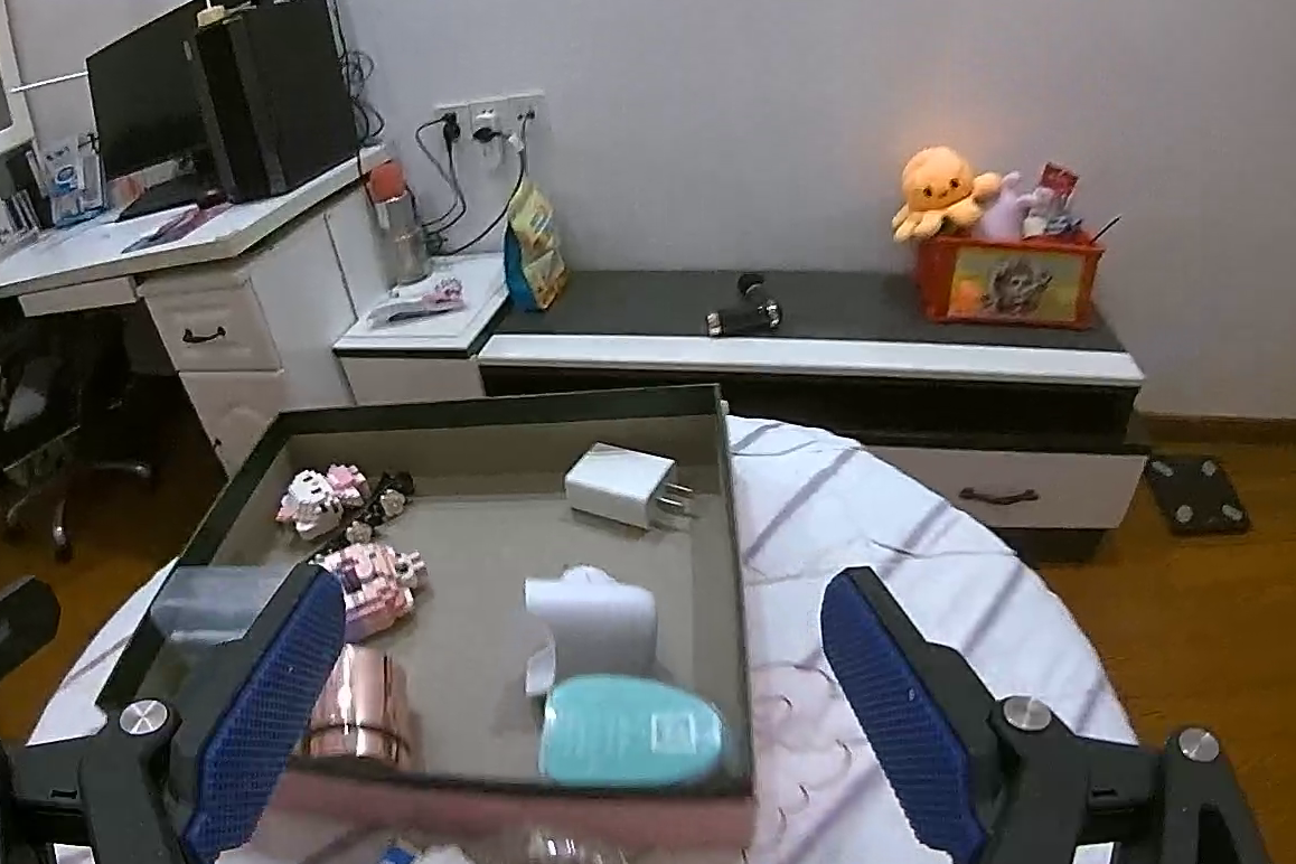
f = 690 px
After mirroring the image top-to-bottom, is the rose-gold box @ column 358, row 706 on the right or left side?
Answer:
Left
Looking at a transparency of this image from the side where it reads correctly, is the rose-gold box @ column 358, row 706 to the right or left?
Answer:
Left
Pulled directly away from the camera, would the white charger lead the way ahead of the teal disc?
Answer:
Yes
